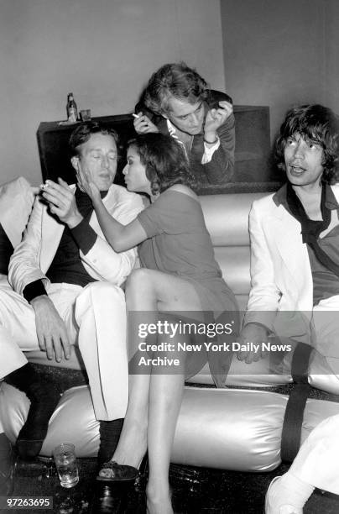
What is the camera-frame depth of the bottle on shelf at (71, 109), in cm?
328.3
